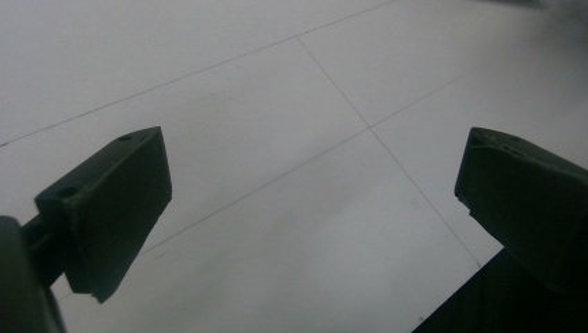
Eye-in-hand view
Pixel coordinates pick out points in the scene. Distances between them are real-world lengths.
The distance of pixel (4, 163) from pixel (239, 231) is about 13.1 centimetres.
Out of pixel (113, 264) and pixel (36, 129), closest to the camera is pixel (113, 264).
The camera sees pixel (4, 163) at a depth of 16.1 centimetres.
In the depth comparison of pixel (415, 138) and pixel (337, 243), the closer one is pixel (337, 243).
